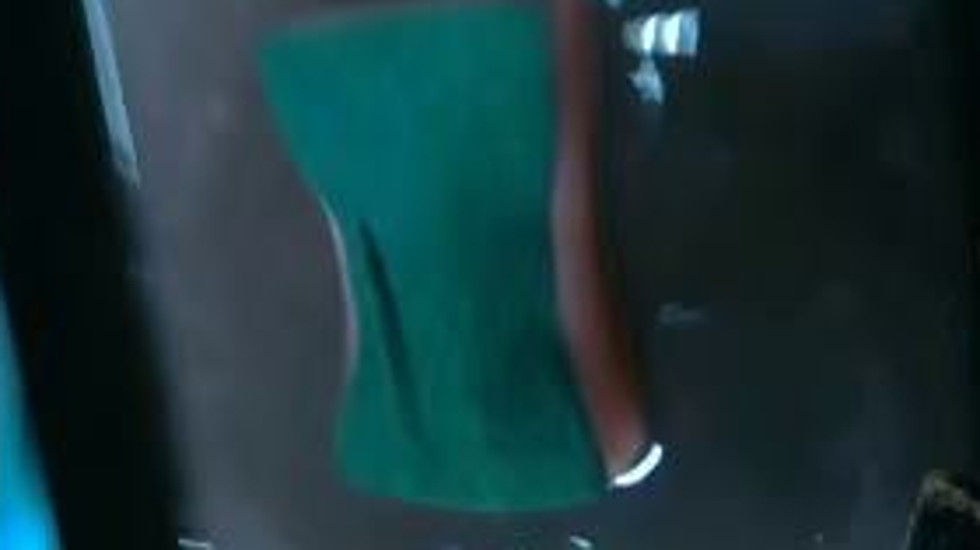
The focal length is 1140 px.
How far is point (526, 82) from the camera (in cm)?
19.3
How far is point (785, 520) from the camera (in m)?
0.212
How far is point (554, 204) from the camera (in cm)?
20.0
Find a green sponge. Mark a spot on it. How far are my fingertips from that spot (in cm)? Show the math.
Where the fingertips would meet: at (390, 532), depth ≈ 9.5 cm
Green sponge: at (428, 89), depth ≈ 19.4 cm
Ahead = object depth - fingertip depth = 19.4 - 9.5 = 9.9 cm
Right of the fingertips ≈ 0.6 cm
Down from the fingertips ≈ -3.9 cm
Straight-line distance = √(ahead² + right² + down²) = √(9.9² + 0.6² + (-3.9)²) = 10.7 cm
